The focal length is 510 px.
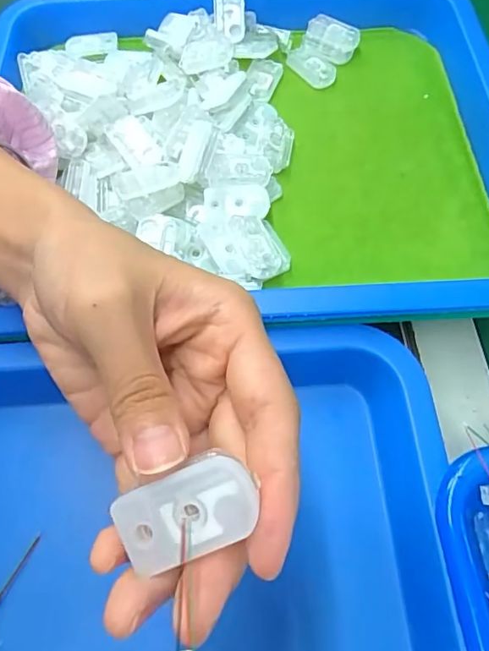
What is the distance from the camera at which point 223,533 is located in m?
0.14

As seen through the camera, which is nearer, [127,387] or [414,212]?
[127,387]

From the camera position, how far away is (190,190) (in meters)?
0.30

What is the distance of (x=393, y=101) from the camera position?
1.088 feet

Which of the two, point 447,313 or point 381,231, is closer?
point 447,313

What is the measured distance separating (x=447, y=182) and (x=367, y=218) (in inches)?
2.25

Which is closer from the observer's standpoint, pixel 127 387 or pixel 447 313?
pixel 127 387

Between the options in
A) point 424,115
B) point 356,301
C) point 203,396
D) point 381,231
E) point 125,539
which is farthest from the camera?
point 424,115

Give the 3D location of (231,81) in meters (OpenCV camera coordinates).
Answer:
(-0.008, -0.156, 0.308)

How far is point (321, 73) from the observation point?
33.7 centimetres

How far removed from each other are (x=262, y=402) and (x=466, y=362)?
0.582 ft

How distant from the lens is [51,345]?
18.9 centimetres

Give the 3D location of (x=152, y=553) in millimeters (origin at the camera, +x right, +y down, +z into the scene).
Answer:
(-23, 56, 139)

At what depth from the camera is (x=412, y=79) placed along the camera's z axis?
1.110ft

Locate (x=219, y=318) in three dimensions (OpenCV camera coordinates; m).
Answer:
(-0.008, -0.003, 0.162)

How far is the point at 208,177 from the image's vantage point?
0.952 ft

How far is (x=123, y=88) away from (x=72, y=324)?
0.22 m

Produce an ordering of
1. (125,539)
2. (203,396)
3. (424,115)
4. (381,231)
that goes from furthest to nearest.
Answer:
(424,115) → (381,231) → (203,396) → (125,539)

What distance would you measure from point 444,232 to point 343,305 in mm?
90

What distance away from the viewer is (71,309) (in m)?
0.15

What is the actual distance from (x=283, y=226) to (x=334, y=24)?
16.8cm

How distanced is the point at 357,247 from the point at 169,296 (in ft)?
0.52

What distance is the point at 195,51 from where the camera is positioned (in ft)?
1.07
